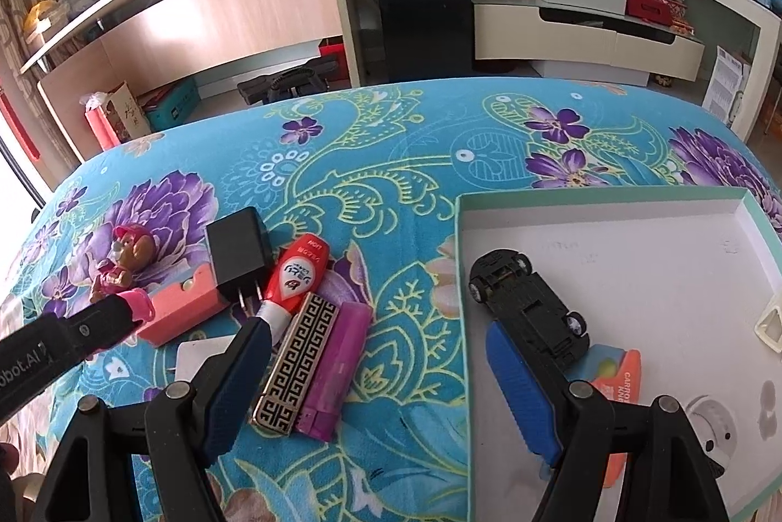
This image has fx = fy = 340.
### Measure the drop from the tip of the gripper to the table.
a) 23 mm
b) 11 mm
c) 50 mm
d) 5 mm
c

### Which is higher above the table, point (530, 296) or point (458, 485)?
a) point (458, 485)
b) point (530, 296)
b

